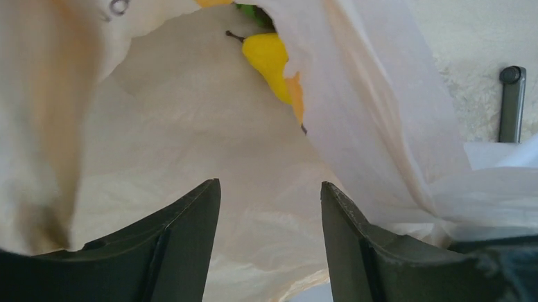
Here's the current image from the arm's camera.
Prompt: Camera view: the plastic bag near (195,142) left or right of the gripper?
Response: Pretty sure it's left.

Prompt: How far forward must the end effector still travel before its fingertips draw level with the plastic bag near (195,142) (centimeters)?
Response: I'd say 11.2 cm.

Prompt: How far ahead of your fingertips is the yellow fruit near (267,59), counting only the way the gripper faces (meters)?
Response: Still 0.150 m.

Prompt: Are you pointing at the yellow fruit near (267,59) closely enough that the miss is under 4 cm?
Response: Yes.

